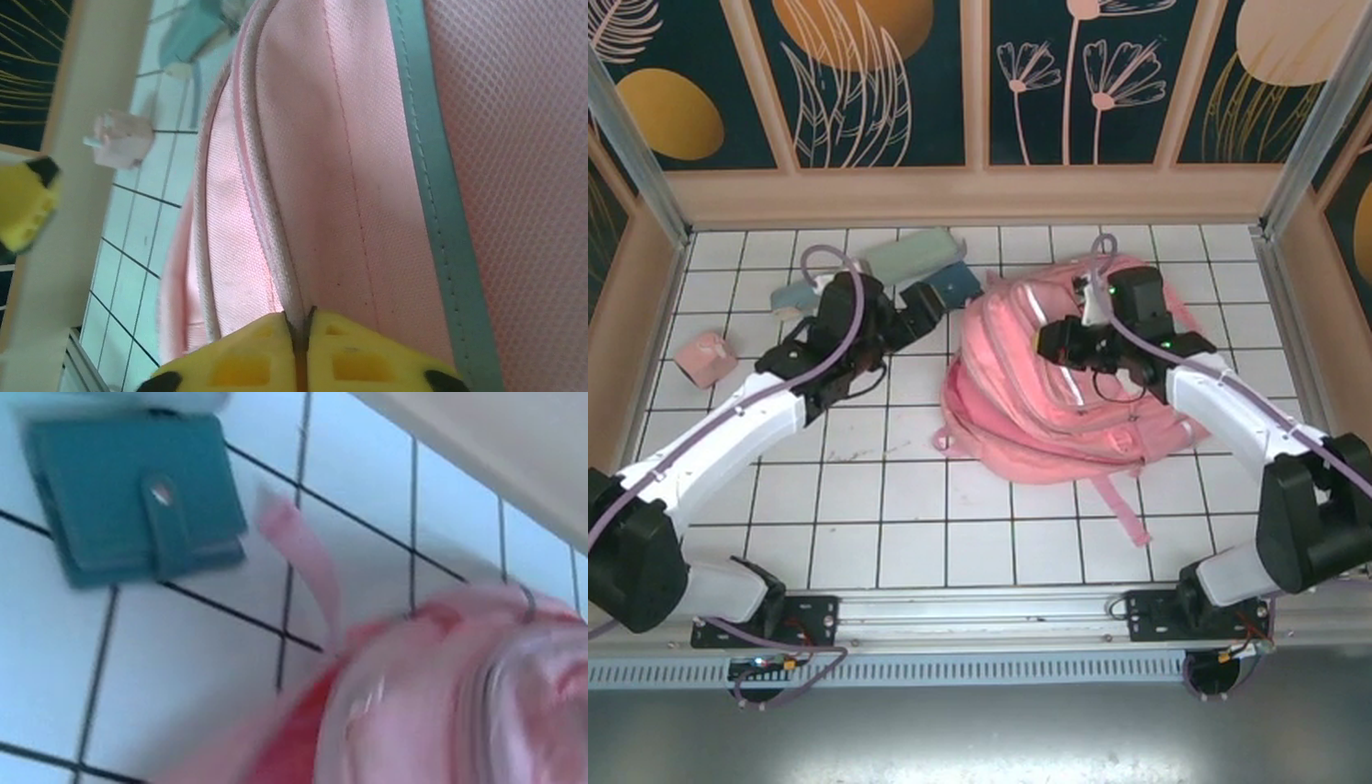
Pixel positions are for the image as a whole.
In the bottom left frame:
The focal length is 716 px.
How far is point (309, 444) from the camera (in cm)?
44.9
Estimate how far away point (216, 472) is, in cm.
37.0
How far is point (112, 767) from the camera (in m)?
0.311
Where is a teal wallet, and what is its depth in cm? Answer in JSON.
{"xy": [130, 497], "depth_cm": 33.6}
